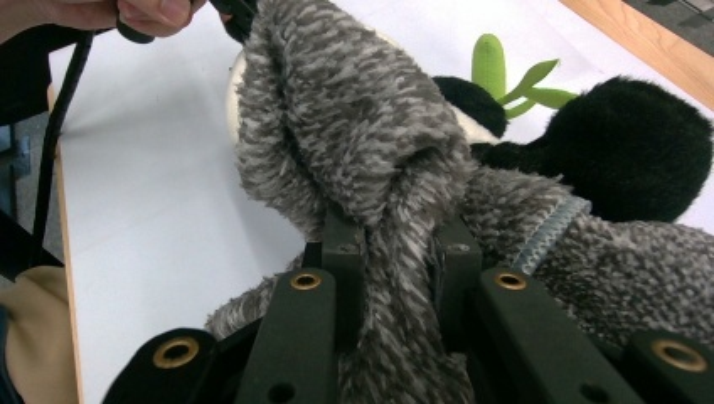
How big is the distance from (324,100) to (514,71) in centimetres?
30.0

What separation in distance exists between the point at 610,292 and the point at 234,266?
235mm

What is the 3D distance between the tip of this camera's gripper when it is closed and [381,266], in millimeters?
29

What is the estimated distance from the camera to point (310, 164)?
9.2cm

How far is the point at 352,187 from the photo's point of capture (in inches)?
3.35

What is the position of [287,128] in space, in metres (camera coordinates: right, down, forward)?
(-0.018, -0.019, 0.094)

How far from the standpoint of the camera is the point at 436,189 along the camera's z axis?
8.6 centimetres

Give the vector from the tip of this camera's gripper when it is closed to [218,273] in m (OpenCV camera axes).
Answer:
(-0.109, 0.046, 0.153)

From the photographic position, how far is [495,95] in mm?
315

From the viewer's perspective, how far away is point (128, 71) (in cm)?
38.7

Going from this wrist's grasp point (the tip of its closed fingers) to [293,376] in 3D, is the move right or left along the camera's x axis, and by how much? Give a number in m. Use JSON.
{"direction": "left", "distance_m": 0.017}

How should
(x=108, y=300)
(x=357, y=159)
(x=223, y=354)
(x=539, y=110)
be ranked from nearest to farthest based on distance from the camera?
(x=223, y=354) → (x=357, y=159) → (x=108, y=300) → (x=539, y=110)

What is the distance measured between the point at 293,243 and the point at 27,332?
0.763 ft

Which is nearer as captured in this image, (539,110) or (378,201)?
(378,201)

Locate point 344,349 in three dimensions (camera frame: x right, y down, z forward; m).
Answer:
(-0.003, 0.032, 0.078)

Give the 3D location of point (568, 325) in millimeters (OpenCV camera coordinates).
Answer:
(34, 20, 59)

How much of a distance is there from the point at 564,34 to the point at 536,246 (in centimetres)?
34.1

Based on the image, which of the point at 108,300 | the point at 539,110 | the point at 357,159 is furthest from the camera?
the point at 539,110

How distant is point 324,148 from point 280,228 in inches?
7.81

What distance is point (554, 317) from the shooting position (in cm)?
6.1

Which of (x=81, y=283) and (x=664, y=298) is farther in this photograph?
(x=81, y=283)

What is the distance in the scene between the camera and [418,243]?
0.08 metres

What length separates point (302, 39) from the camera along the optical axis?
84 mm

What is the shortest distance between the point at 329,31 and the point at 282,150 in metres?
0.03

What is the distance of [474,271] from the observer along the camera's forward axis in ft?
0.25

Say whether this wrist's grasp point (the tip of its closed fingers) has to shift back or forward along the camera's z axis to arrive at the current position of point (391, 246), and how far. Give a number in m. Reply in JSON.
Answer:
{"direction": "back", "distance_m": 0.028}
